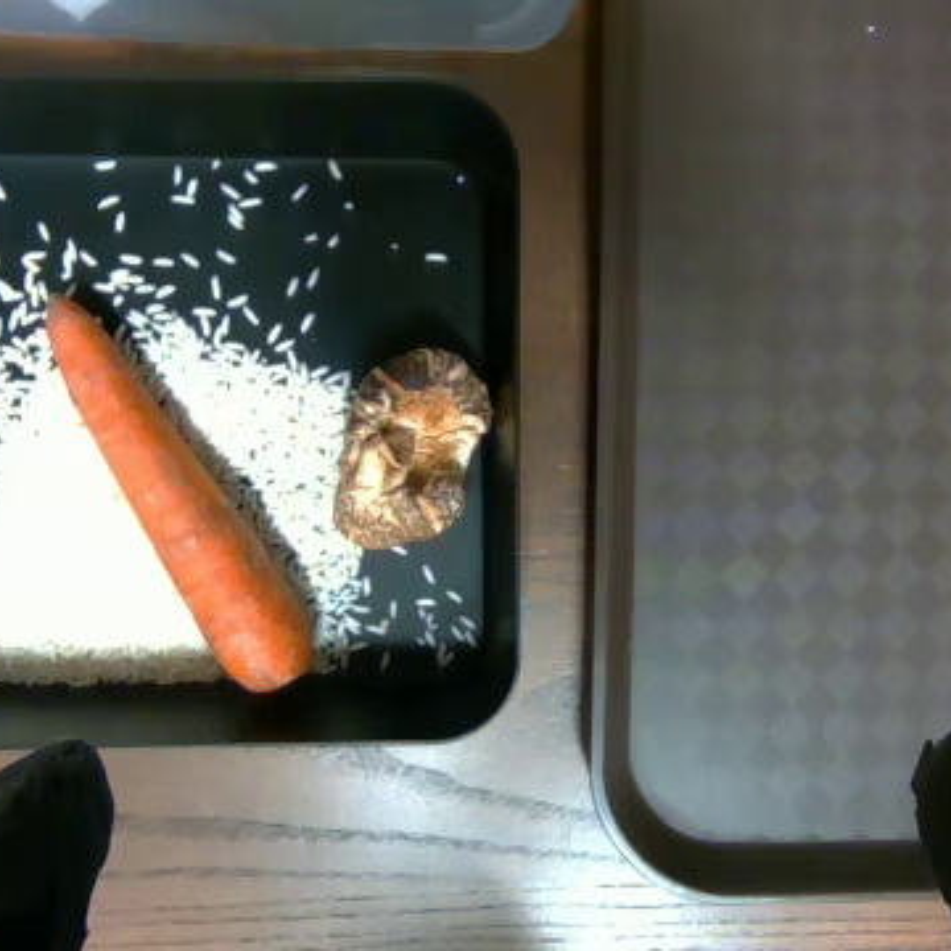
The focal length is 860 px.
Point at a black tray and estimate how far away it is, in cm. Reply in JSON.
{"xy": [365, 120], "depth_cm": 26.2}
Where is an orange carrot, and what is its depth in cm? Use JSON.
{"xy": [249, 611], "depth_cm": 25.3}
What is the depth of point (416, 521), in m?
0.26
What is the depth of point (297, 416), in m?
0.28
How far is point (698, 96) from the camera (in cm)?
27.8
